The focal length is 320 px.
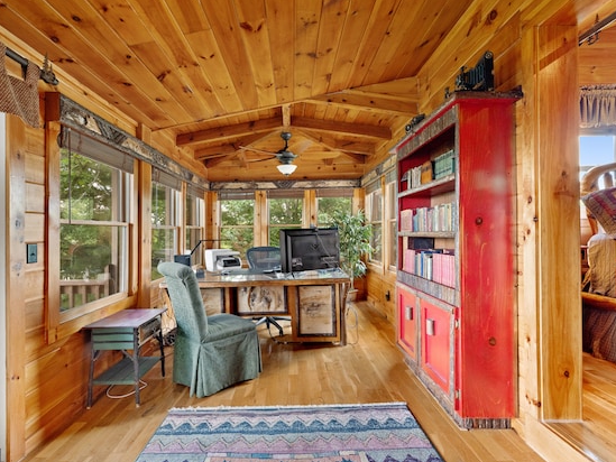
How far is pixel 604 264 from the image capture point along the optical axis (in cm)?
283

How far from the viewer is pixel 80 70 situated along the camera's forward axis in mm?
2027

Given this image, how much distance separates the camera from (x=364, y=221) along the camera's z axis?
5.63 m

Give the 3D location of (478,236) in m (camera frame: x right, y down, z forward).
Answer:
(1.04, 0.03, 2.03)

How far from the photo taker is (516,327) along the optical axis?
204cm

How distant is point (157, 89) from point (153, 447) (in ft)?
8.14

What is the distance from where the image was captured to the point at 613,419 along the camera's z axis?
1.90 metres

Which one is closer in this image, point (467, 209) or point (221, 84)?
point (467, 209)

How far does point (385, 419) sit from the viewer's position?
2.12 m

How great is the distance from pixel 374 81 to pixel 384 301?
2994 millimetres

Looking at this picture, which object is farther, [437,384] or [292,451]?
[437,384]

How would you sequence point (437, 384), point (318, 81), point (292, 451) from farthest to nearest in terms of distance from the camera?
point (318, 81) > point (437, 384) > point (292, 451)

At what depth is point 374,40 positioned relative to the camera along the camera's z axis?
2444mm

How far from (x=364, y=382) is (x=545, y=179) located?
1926mm

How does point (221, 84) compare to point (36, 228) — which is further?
point (221, 84)

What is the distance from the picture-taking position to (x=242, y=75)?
247cm

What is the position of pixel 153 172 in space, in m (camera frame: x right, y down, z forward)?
(-1.73, -0.66, 3.47)

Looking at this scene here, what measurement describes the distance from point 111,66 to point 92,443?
2.38 meters

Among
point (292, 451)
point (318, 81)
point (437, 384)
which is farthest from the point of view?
point (318, 81)

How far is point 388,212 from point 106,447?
4.01 meters

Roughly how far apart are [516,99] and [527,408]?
182 cm

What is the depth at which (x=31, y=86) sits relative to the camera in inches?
63.6

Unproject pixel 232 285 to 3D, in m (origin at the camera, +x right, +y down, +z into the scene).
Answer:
(-0.76, 0.54, 3.15)
